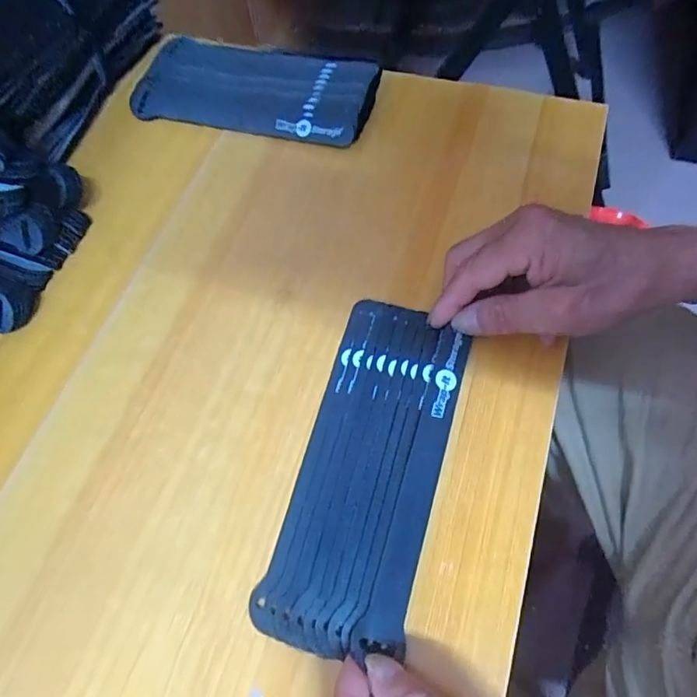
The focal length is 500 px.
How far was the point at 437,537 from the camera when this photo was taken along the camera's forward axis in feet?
0.909

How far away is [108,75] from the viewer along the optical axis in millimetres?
428

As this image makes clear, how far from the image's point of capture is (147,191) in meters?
0.431

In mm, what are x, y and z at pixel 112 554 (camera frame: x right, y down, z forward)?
(-138, 120, 292)

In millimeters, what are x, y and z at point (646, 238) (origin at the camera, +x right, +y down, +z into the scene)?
(166, -61, 277)

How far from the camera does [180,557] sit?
290mm

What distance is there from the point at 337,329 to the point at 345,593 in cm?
16.0

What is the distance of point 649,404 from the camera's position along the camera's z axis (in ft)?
1.217

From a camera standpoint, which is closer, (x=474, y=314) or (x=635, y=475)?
(x=474, y=314)

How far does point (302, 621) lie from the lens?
0.828ft

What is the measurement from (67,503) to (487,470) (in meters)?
0.253

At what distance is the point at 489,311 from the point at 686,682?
10.88 inches

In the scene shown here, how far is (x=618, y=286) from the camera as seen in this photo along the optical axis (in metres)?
0.266

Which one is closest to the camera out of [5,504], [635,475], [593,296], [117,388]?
[593,296]

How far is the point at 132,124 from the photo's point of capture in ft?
1.406

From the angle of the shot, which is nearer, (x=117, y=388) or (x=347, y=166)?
(x=117, y=388)

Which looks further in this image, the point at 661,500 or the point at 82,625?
the point at 661,500

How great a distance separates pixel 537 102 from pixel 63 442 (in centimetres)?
44.2

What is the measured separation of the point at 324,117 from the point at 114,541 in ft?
1.094

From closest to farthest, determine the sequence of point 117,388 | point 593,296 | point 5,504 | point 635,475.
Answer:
point 593,296 < point 5,504 < point 117,388 < point 635,475

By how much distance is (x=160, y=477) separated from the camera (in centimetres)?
30.9

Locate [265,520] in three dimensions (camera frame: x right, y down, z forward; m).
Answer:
(-0.049, 0.102, 0.295)

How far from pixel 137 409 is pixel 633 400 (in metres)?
0.359
